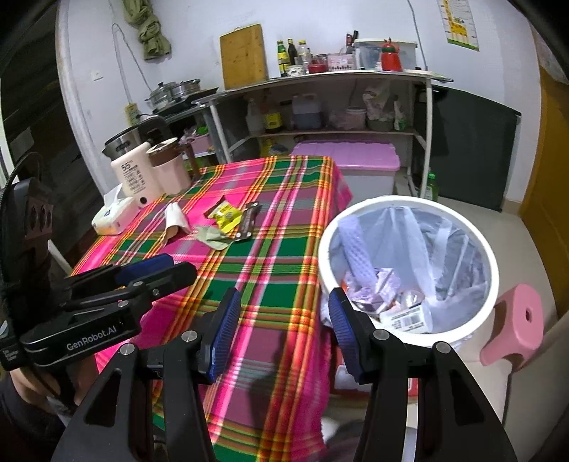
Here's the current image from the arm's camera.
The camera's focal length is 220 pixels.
Q1. Farther one, pixel (236, 154) or pixel (148, 300)?
A1. pixel (236, 154)

Q2. Farther one, pixel (244, 263) or pixel (312, 115)?
A2. pixel (312, 115)

Q3. Farther one, pixel (438, 140) or pixel (400, 298)?
A3. pixel (438, 140)

Q4. How far does pixel (363, 103) lie from the point of view of this shot?
A4. 40.6 inches

Q5. From pixel (438, 140), how far is pixel (236, 154)?
A5. 45.5 inches

Q6. Give me the direct distance from pixel (312, 115) to pixel (148, 300).
A6. 47.8 inches

